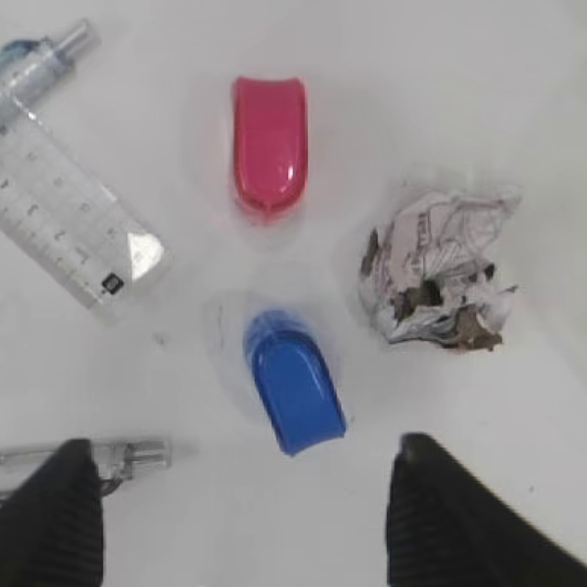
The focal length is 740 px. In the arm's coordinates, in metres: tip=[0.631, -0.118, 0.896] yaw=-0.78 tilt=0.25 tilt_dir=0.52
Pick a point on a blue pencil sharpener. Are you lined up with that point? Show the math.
Blue pencil sharpener: pixel (293, 382)
Going straight down, the gripper lands at: (213, 323)
Offset right in the picture ≈ 0.019 m
Offset up in the picture ≈ -0.008 m
Picture right, in the arm's axes = (cos(yaw), sin(yaw)) = (cos(-0.78), sin(-0.78)) = (0.711, -0.703)
Picture up, in the arm's axes = (-sin(yaw), cos(yaw)) = (0.703, 0.711)
Move = offset right * picture right + offset up * picture up = 0.019 * (0.711, -0.703) + (-0.008) * (0.703, 0.711) = (0.008, -0.019) m
Target = tip + move = (0.631, -0.118) + (0.008, -0.019) = (0.639, -0.137) m
Length of the move = sqrt(0.008^2 + (-0.019)^2) = 0.021 m
Lined up (within 0.02 m)? 0.021 >= 0.02, so no
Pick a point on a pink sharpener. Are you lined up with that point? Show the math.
Pink sharpener: pixel (267, 143)
Going straight down, the gripper lands at: (213, 323)
Offset right in the picture ≈ 0.013 m
Offset up in the picture ≈ 0.052 m
Picture right, in the arm's axes = (cos(yaw), sin(yaw)) = (cos(-0.78), sin(-0.78)) = (0.711, -0.703)
Picture up, in the arm's axes = (-sin(yaw), cos(yaw)) = (0.703, 0.711)
Move = offset right * picture right + offset up * picture up = 0.013 * (0.711, -0.703) + 0.052 * (0.703, 0.711) = (0.046, 0.028) m
Target = tip + move = (0.631, -0.118) + (0.046, 0.028) = (0.677, -0.090) m
Length of the move = sqrt(0.046^2 + 0.028^2) = 0.054 m
Lined up (within 0.02 m)? 0.054 >= 0.02, so no
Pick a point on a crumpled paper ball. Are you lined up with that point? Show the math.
Crumpled paper ball: pixel (437, 266)
Going straight down, the gripper lands at: (213, 323)
Offset right in the picture ≈ 0.057 m
Offset up in the picture ≈ 0.021 m
Picture right, in the arm's axes = (cos(yaw), sin(yaw)) = (cos(-0.78), sin(-0.78)) = (0.711, -0.703)
Picture up, in the arm's axes = (-sin(yaw), cos(yaw)) = (0.703, 0.711)
Move = offset right * picture right + offset up * picture up = 0.057 * (0.711, -0.703) + 0.021 * (0.703, 0.711) = (0.055, -0.025) m
Target = tip + move = (0.631, -0.118) + (0.055, -0.025) = (0.686, -0.143) m
Length of the move = sqrt(0.055^2 + (-0.025)^2) = 0.060 m
Lined up (within 0.02 m)? 0.060 >= 0.02, so no
